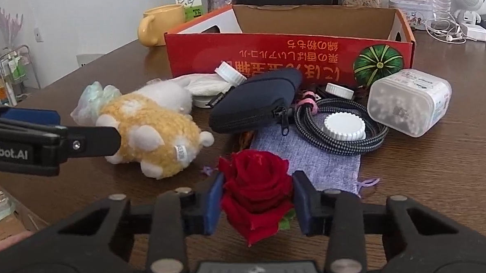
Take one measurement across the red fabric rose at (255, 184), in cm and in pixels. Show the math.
Actual size ≈ 3.9 cm
Edges: (253, 150), (260, 240)
Size in the image = √((260 - 253)² + (240 - 150)²) = 90 px
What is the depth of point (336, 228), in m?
0.07
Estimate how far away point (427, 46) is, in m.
0.52
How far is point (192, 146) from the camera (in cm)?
24.0
